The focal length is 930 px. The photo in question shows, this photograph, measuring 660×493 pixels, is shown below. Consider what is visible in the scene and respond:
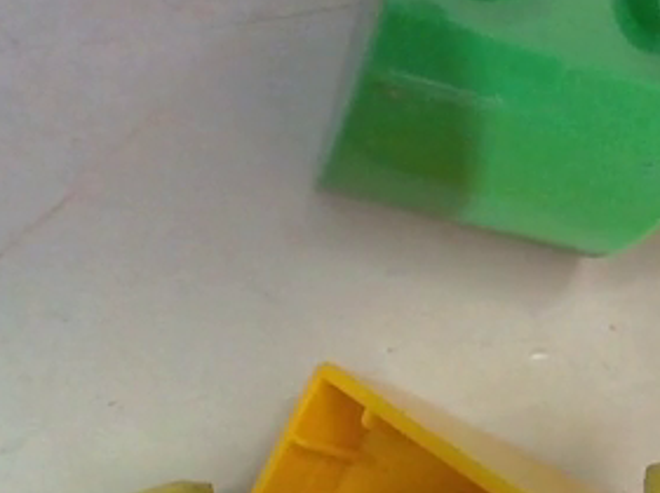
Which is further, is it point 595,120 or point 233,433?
point 233,433

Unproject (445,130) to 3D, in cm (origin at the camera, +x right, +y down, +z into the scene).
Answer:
(1.0, -1.0, 7.6)

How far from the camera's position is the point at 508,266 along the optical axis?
0.332 feet

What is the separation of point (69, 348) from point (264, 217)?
0.080ft

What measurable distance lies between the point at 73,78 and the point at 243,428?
0.041 meters

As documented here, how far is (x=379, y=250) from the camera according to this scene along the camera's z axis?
0.100 m

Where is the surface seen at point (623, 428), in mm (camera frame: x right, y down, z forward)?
(34, 21, 104)

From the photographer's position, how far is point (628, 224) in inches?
3.31

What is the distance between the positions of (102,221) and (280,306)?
0.81 inches

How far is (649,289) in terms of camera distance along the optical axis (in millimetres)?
103

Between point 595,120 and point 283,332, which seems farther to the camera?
point 283,332

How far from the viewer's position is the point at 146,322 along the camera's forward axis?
10.0 cm

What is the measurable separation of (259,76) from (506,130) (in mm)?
33

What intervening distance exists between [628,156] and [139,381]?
5.6cm

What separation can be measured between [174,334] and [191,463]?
1.4 cm

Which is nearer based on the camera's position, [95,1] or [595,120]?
[595,120]

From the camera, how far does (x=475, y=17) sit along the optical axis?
2.72 inches

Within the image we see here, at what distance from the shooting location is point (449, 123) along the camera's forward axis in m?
0.075

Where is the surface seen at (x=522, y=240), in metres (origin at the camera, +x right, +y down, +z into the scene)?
(0.021, -0.001, 0.101)

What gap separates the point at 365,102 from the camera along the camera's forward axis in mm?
76

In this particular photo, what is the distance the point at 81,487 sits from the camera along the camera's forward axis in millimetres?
101
